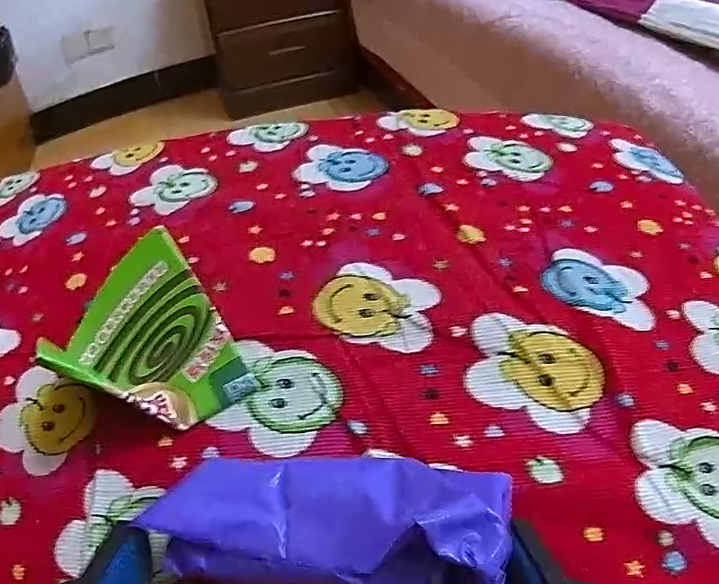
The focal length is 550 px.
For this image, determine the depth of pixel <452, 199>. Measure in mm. Pixel <452, 199> sits about 209mm away.
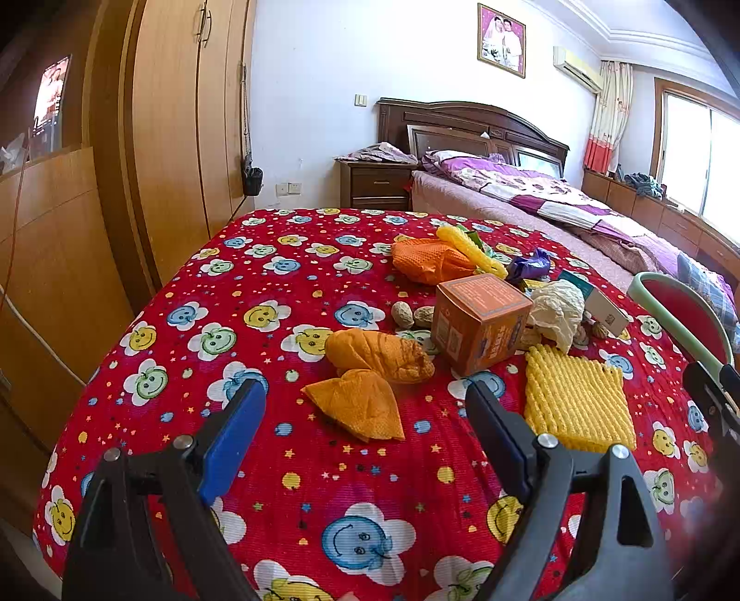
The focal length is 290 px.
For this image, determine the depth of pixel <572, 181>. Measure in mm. Pixel <572, 181> sits about 2386mm away.
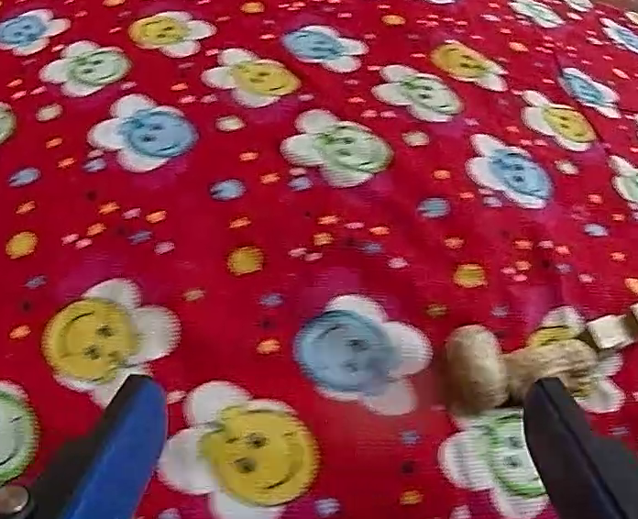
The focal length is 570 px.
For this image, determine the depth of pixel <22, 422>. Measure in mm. Pixel <22, 422> sits about 131mm away.
